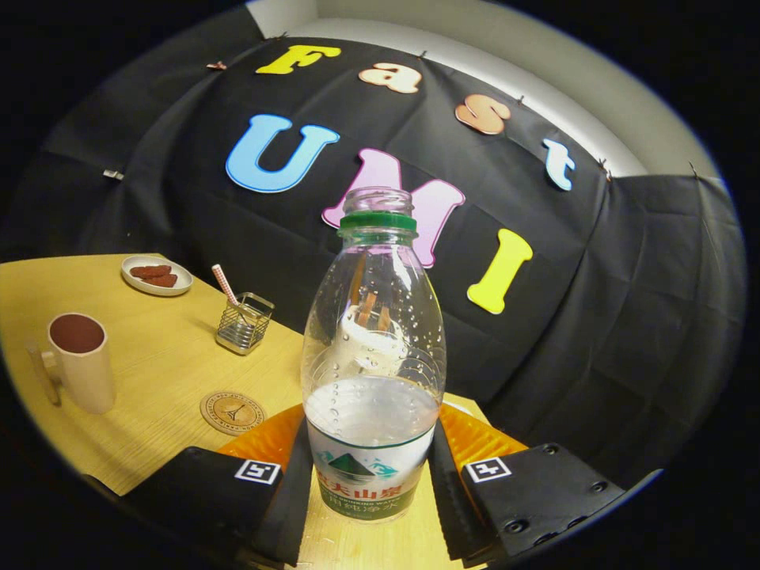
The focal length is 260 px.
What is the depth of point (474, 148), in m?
0.673
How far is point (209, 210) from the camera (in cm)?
67.1
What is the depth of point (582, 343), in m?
0.641
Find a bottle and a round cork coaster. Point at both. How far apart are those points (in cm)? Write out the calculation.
Bottle: at (374, 339), depth ≈ 8.9 cm
Round cork coaster: at (233, 414), depth ≈ 25.5 cm
Gap in the image plane ≈ 22.9 cm
Depth gap = 25.5 - 8.9 = 16.6 cm
Straight-line distance = sqrt(gap in the image plane^2 + depth gap^2) = sqrt(22.9^2 + 16.6^2) = 28.3 cm
